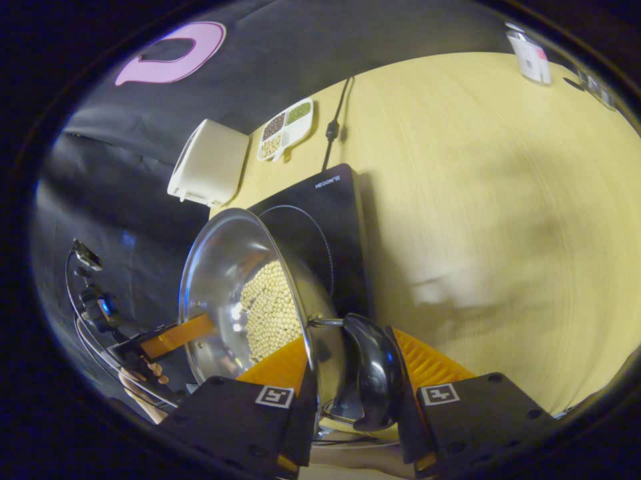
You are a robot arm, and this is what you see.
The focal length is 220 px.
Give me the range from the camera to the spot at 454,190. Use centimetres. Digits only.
14.7
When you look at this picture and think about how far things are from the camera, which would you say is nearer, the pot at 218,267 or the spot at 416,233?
spot at 416,233
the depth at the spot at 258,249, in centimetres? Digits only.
24.2
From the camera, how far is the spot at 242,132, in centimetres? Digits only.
46.4
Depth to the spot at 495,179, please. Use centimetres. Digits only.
12.3
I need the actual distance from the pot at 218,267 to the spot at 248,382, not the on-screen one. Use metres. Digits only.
0.226
